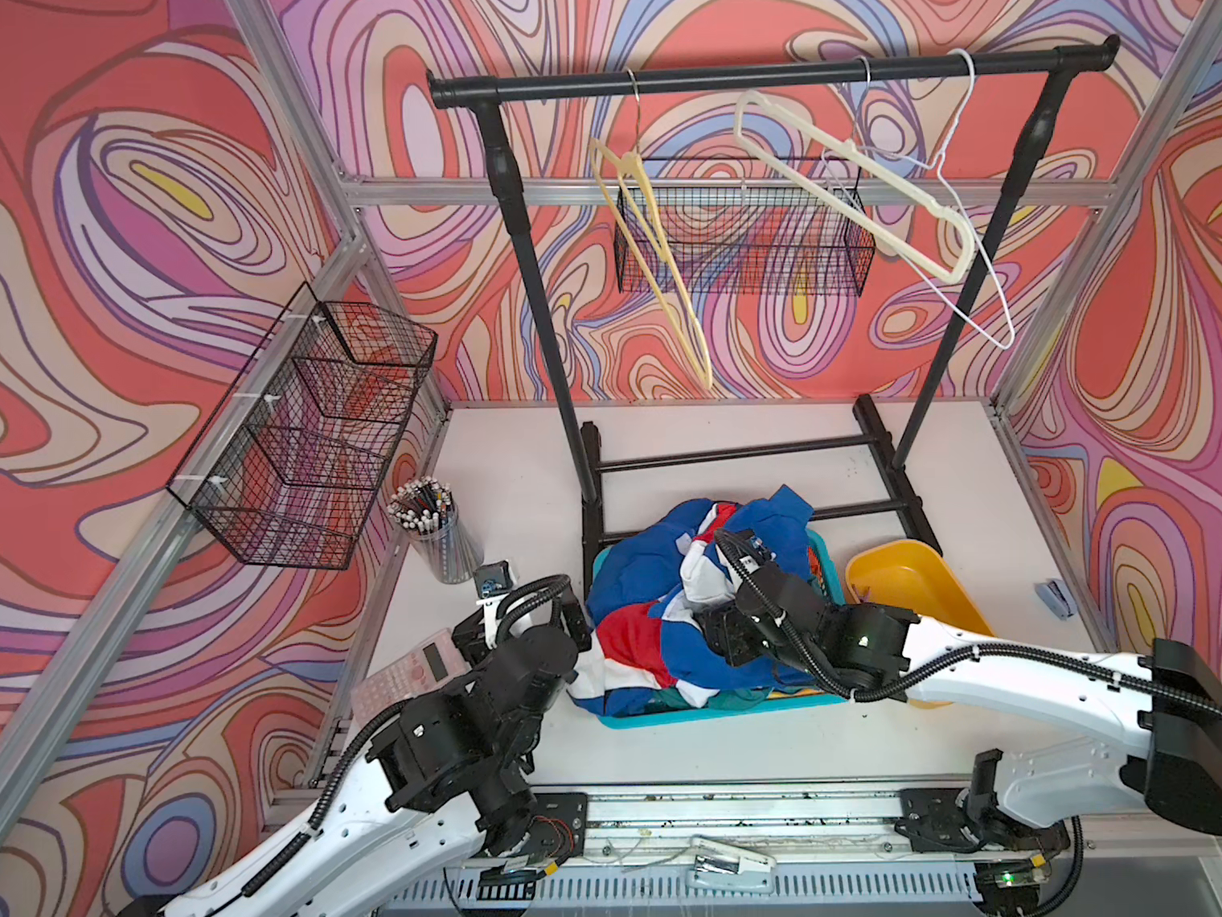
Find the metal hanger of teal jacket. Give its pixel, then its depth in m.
(871, 228), 0.646 m
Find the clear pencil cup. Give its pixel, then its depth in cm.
(425, 510), 83.5 cm
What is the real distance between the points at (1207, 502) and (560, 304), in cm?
103.3
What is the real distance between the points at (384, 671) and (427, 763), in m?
0.457
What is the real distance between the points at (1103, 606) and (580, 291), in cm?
104.3
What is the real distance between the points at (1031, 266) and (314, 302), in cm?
113.6
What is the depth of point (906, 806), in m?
0.759
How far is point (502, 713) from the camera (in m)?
0.511
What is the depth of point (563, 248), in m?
1.006
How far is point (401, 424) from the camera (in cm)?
84.0
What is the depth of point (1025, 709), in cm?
47.6
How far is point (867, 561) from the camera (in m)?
0.922
